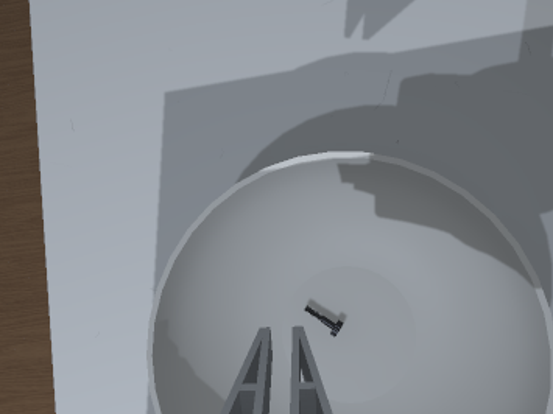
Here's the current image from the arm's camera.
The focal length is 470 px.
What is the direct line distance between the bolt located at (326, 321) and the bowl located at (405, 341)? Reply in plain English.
The 3D distance between the bolt located at (326, 321) and the bowl located at (405, 341) comes to 0.047 m.
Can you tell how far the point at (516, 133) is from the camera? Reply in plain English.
In this image, the depth of the point at (516, 133) is roughly 0.262 m.
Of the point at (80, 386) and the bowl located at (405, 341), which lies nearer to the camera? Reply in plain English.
Of the point at (80, 386) and the bowl located at (405, 341), the camera is closer to the bowl located at (405, 341).
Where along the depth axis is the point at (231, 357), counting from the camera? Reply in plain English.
Judging by eye, the point at (231, 357) is 0.273 m from the camera.
